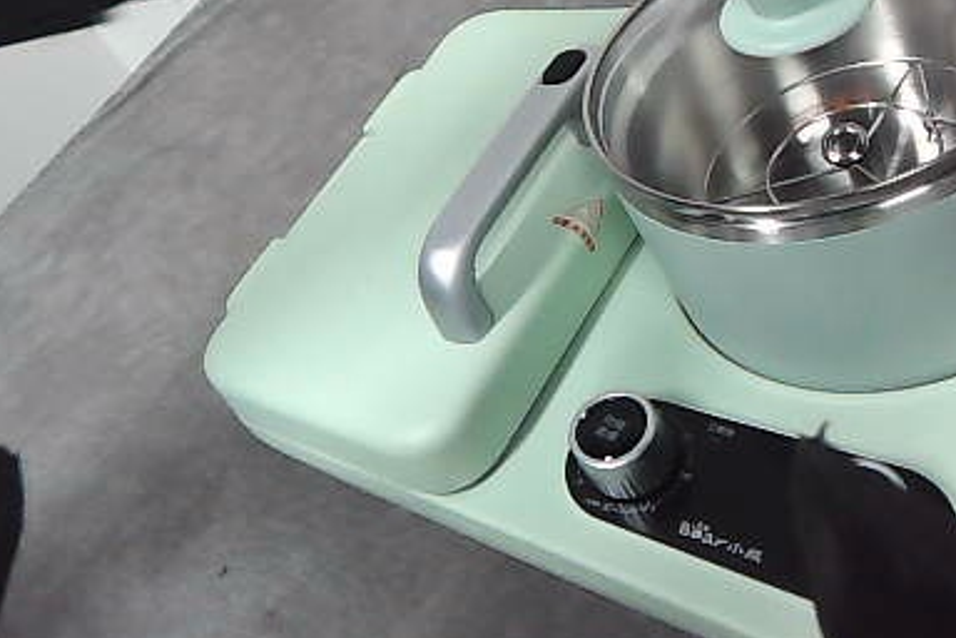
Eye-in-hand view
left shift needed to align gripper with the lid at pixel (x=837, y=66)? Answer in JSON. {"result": false}
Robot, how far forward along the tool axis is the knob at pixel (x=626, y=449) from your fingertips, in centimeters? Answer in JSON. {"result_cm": 23.0}
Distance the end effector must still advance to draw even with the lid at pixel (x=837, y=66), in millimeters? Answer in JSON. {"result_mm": 242}
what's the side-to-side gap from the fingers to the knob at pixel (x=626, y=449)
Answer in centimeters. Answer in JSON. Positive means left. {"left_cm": -7.6}
